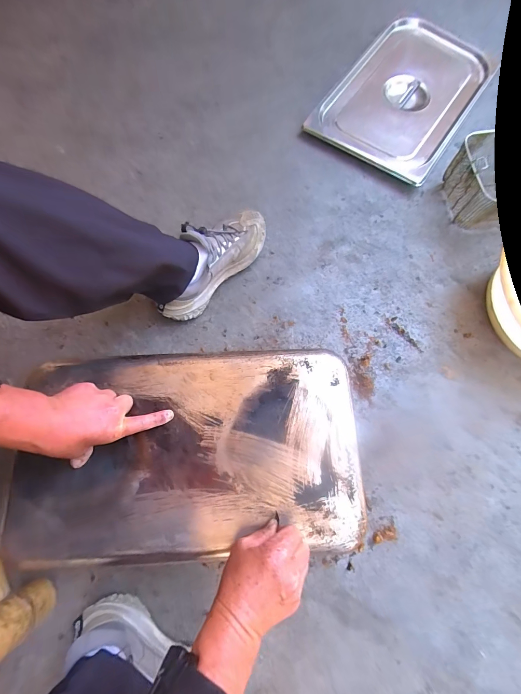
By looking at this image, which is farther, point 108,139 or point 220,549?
point 108,139

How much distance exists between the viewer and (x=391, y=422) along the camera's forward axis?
2.004 feet

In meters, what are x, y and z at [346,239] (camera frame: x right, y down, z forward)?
(0.204, -0.254, 0.719)

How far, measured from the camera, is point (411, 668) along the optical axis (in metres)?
0.500

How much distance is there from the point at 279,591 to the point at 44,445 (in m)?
0.301

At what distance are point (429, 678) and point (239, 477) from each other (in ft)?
1.563

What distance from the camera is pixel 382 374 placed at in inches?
24.82

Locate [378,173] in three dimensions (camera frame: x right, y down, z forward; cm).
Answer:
(29.7, -43.9, 77.2)

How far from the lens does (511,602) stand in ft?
1.724

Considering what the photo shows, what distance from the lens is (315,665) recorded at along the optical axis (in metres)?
0.494

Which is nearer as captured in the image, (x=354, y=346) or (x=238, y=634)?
(x=238, y=634)

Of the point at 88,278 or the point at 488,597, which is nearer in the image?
the point at 88,278

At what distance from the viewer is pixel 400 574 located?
53.5 centimetres

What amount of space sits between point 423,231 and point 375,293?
198 mm

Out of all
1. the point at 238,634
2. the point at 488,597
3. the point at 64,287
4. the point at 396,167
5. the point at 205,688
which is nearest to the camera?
the point at 205,688

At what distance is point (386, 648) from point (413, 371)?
48.0 cm

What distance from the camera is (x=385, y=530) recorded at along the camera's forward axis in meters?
0.549

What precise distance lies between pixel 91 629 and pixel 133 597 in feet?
0.245

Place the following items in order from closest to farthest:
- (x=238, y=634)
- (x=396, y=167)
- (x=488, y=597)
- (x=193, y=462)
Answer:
(x=238, y=634) → (x=193, y=462) → (x=488, y=597) → (x=396, y=167)

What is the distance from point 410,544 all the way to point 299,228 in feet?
2.239

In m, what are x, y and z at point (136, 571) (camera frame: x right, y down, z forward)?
(-0.215, 0.391, 0.531)

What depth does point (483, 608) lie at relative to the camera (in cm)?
52.2

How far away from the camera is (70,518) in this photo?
0.413m
